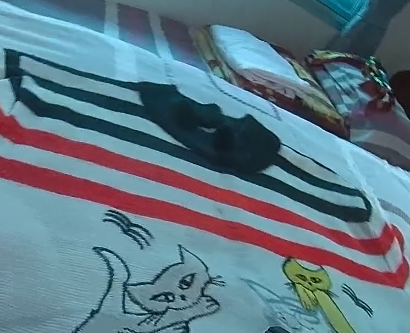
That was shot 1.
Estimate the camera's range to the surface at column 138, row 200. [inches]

Roughly 10.0 in from the viewpoint.

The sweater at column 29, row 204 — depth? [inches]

Around 7.9 in.

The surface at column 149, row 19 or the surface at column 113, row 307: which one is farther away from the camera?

The surface at column 149, row 19, I'd say.

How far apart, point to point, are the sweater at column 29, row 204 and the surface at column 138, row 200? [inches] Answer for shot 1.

Around 2.9 in.

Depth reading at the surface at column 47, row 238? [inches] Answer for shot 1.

I'd estimate 7.5 in.

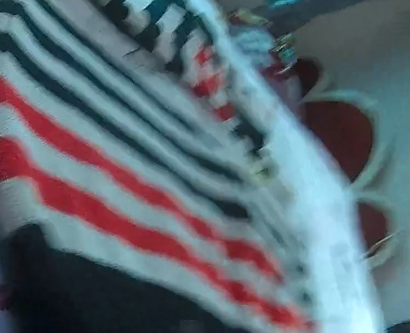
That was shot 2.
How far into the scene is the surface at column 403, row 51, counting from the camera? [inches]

Somewhere near 93.4 in.

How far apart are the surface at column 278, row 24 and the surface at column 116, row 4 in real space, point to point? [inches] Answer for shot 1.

My estimate is 33.4 in.

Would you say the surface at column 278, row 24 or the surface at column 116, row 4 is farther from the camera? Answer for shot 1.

That would be the surface at column 278, row 24.

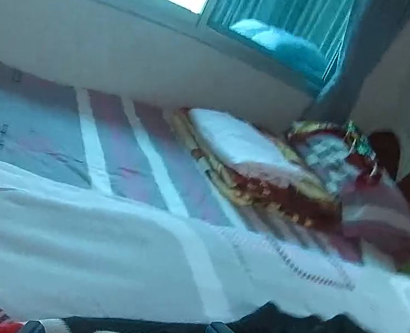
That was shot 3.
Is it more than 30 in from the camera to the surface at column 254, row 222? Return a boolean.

true

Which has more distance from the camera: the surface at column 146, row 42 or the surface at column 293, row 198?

The surface at column 146, row 42 is further.

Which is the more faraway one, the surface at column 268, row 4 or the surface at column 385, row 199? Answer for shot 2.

Probably the surface at column 268, row 4.

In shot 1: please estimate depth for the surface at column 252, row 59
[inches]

Roughly 57.9 in.

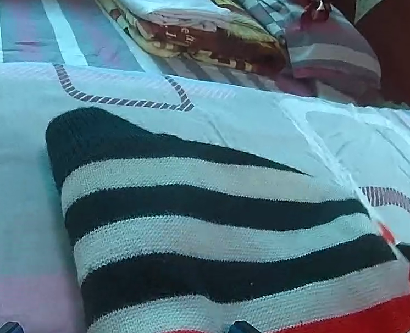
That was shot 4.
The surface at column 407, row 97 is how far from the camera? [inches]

67.5 in, roughly.

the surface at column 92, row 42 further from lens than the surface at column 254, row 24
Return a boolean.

false

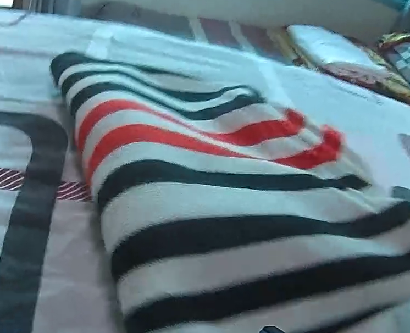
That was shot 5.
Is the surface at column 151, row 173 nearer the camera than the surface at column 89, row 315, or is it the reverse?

The surface at column 89, row 315, by the look of it.

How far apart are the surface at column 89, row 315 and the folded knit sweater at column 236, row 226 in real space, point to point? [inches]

approx 3.5 in

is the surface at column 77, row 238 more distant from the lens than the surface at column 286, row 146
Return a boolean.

false

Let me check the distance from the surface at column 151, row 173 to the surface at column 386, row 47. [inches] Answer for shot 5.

It's about 83.0 in.

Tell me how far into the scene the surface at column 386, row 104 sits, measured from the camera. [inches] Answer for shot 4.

70.7 in.

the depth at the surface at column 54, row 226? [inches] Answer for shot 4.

Close to 7.4 in.

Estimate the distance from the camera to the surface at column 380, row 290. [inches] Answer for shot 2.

70.5 in or so.

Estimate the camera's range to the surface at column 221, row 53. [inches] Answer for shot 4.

It's about 50.2 in away.

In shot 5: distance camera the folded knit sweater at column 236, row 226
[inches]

Looks like 8.4 in.

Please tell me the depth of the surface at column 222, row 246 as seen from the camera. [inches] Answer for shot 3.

I'd say 14.1 in.

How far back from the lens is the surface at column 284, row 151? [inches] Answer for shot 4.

The depth is 13.2 in.

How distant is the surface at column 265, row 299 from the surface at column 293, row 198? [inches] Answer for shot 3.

That's roughly 45.5 in.

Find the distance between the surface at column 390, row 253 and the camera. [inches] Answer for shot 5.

The depth is 9.9 in.

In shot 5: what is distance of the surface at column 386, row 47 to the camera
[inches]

Roughly 77.3 in from the viewpoint.

